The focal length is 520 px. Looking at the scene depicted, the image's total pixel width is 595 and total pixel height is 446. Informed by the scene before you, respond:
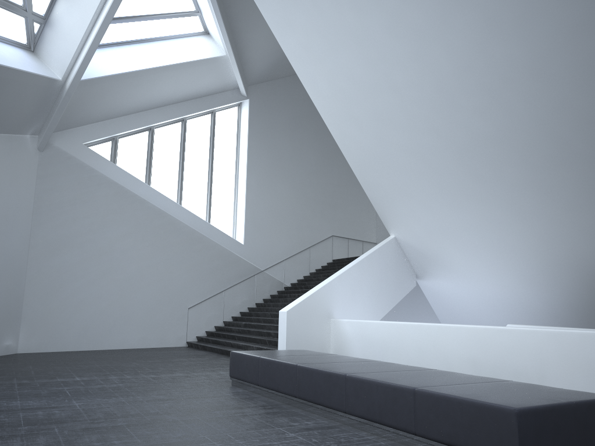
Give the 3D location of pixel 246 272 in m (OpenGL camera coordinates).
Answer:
(-1.93, -1.89, -19.58)

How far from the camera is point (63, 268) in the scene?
48.3ft

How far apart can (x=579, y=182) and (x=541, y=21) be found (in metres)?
3.19

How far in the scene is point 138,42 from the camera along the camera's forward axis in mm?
15637

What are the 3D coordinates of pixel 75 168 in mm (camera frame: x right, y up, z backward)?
(-6576, 1612, -15287)

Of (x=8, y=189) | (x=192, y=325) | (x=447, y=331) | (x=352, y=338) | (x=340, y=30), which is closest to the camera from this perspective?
(x=447, y=331)

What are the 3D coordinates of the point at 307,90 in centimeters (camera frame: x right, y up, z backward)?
(26, 346, -1342)

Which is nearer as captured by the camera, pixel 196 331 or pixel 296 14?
pixel 296 14

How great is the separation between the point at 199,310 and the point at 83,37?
31.1ft

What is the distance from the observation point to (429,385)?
17.0 feet

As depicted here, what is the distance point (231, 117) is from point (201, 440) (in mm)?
16876

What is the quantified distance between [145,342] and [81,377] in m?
7.13

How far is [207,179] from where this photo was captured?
19419 millimetres

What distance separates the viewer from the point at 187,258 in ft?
58.3

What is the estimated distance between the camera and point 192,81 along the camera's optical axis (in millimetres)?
17550

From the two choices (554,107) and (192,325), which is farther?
(192,325)

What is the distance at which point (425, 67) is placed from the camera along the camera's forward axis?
966 centimetres

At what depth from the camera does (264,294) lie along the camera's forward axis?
2010 cm

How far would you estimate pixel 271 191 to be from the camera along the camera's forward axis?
2093 centimetres

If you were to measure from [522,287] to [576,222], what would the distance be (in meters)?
3.79

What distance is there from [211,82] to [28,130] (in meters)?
6.70

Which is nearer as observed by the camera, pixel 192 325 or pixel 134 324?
pixel 134 324

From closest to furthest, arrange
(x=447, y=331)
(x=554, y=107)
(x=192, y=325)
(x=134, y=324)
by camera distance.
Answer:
(x=554, y=107) → (x=447, y=331) → (x=134, y=324) → (x=192, y=325)
